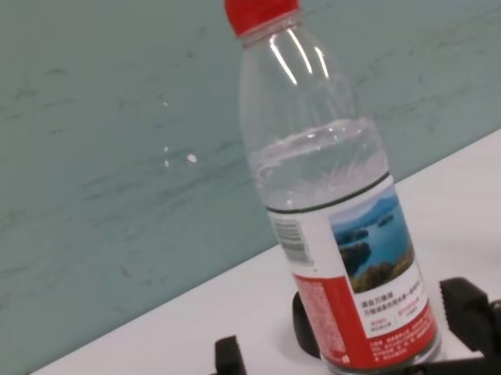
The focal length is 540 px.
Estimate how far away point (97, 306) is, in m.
0.519
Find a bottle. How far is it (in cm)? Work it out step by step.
Pixel: (315, 153)
Edge pixels: (262, 199), (387, 162)
Apparent size = √((387 − 262)² + (199 − 162)²) = 130 px
Actual size ≈ 6.0 cm
Distance = focal length × actual size / apparent size = 540 × 6.0 / 130 = 24.9 cm
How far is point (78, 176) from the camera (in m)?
0.495
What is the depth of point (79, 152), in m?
0.493
